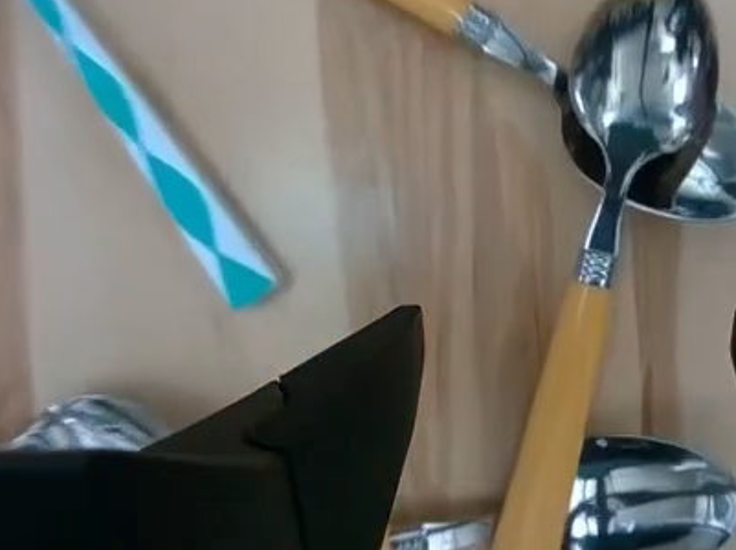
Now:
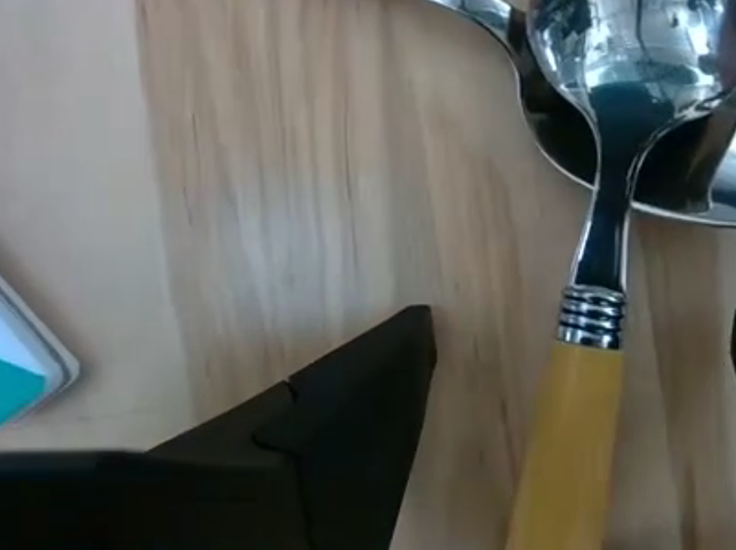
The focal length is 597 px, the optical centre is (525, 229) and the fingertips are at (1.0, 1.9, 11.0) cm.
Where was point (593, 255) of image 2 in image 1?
[600, 232]
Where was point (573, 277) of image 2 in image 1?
[587, 244]
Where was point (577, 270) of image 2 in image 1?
[589, 240]
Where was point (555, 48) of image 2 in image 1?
[585, 95]
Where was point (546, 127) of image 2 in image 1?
[575, 149]
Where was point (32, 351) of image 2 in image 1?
[264, 265]
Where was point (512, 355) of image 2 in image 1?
[544, 287]
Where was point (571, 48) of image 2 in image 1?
[596, 96]
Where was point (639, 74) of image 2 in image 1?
[637, 116]
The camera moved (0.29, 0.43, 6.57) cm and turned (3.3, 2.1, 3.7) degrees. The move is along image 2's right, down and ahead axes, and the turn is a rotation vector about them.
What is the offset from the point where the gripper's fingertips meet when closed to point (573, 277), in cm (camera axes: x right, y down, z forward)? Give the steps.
Match in image 1: (587, 244)
Lens distortion: small
Corrected for the turn = (587, 244) rotated by (-3.3, -2.1, -3.7) degrees = (567, 275)
Disparity in x = 567 - 573 = -6 px, too small to triangulate
Estimated depth ≈ 9.5 cm
Right of the camera = (x - centre x) · depth / focal length = (573 - 525) · 9.5 / 597 = 0.8 cm
Down from the camera = (y - centre y) · depth / focal length = (277 - 229) · 9.5 / 597 = 0.8 cm
From the fingertips = (right, down, depth) - fingertips = (0.8, 0.8, 9.5) - (1.0, 1.9, 11.0) = (-0.2, -1.1, -1.5) cm
Is that point where the fingertips would close? maybe
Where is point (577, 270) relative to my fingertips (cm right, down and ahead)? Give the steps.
Match in image 1: (589, 240)
Lens distortion: small, but there's too little parallax to triangulate reliably
Estimated depth ≈ 9.5 cm
Right of the camera = (x - centre x) · depth / focal length = (577 - 525) · 9.5 / 597 = 0.8 cm
Down from the camera = (y - centre y) · depth / focal length = (270 - 229) · 9.5 / 597 = 0.7 cm
From the fingertips = (right, down, depth) - fingertips = (0.8, 0.7, 9.5) - (1.0, 1.9, 11.0) = (-0.2, -1.2, -1.5) cm
Is that point where the fingertips would close? maybe
